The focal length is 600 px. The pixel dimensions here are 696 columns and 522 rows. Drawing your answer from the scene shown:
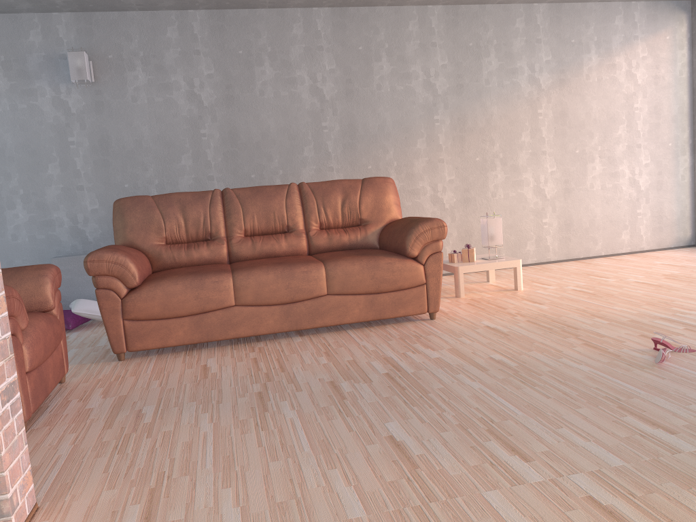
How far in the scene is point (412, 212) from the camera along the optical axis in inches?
220

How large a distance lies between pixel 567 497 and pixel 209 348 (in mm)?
2464

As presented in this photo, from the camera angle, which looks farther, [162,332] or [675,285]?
[675,285]

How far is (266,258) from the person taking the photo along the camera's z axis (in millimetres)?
4135

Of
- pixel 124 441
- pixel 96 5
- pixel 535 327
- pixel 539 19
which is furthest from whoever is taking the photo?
pixel 539 19

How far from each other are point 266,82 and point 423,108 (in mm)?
1438

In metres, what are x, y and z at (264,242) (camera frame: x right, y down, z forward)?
(-0.58, -0.13, 4.18)

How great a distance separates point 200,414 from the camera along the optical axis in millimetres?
2498

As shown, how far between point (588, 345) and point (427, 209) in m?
2.79

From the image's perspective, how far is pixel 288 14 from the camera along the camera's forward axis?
17.0ft

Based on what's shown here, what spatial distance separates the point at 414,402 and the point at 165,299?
1715 mm

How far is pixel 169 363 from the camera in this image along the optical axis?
3.35 m

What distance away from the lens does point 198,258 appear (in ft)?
13.4

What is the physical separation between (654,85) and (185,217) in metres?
4.79

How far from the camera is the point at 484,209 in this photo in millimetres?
5743

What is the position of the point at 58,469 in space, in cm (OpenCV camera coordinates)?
(-100, 72, 208)

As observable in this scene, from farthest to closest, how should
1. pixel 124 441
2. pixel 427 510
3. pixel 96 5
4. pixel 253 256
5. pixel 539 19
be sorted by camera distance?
1. pixel 539 19
2. pixel 96 5
3. pixel 253 256
4. pixel 124 441
5. pixel 427 510

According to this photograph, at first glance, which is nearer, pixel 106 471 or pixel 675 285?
pixel 106 471

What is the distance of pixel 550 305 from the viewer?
13.2 ft

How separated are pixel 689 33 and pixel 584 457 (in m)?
5.76

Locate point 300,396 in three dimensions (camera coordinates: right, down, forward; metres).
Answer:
(-0.21, 0.59, 2.62)

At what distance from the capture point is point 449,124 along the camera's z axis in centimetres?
559

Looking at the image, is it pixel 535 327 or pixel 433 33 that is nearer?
pixel 535 327
